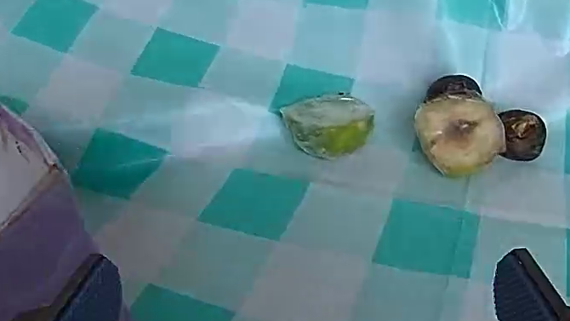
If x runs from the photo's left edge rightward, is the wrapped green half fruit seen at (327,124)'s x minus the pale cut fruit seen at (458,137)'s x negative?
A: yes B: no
A
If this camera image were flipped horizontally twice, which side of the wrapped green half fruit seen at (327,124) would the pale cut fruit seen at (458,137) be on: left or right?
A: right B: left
A
